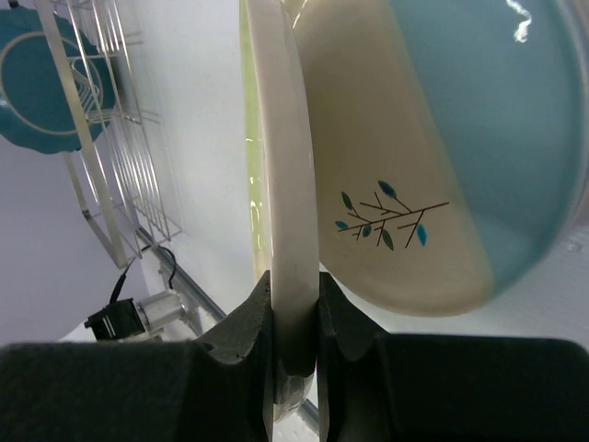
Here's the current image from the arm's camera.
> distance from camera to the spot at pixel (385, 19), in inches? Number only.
7.4
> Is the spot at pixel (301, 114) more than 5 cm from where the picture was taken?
Yes
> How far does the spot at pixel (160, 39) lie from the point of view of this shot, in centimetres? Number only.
43.7
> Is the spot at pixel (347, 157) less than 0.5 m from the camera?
Yes
